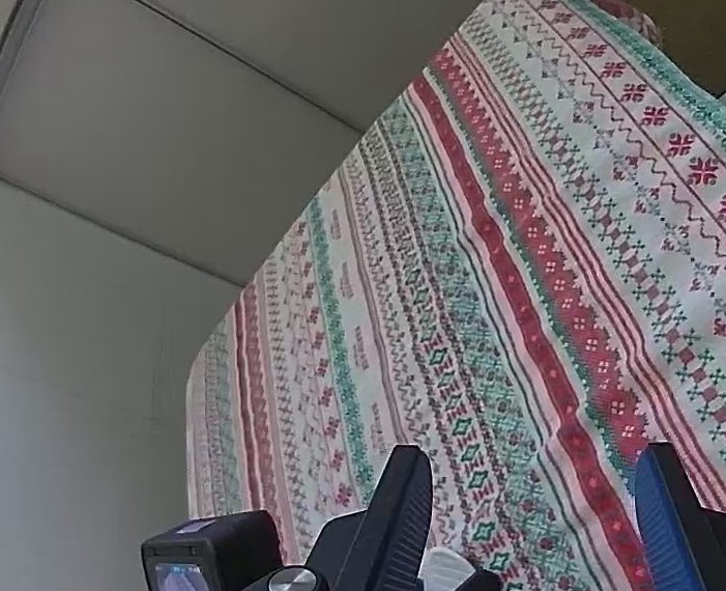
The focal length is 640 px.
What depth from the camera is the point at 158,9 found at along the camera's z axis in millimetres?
853

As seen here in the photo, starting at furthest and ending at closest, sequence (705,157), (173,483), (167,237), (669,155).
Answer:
(167,237) → (173,483) → (669,155) → (705,157)

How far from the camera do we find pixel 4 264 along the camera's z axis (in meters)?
0.915

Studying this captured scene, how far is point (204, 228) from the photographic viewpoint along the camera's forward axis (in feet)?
3.801

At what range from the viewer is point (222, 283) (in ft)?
4.063

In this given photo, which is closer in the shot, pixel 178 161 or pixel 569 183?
pixel 569 183

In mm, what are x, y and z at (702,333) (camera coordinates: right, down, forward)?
(145, 17, 247)

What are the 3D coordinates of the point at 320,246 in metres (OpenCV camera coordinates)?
(-0.040, -0.044, 0.585)

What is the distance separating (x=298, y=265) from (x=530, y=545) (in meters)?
0.383

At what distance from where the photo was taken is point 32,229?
99.4cm

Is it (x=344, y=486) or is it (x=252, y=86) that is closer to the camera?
(x=344, y=486)

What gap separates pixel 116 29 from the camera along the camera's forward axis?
86.1 cm

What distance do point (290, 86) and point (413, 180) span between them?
1.842ft

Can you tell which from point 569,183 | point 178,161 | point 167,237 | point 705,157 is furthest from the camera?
point 167,237

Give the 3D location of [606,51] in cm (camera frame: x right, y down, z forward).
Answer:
(15.1, -16.1, 37.0)

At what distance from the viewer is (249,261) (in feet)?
4.046

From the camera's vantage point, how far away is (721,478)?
8.58 inches

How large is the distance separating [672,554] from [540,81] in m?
0.384

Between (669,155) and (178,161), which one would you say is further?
(178,161)

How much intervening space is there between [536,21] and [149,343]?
81.7 cm

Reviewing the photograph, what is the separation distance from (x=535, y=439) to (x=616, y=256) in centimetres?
10.4

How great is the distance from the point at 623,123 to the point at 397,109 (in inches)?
10.21

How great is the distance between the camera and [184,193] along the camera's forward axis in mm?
1096
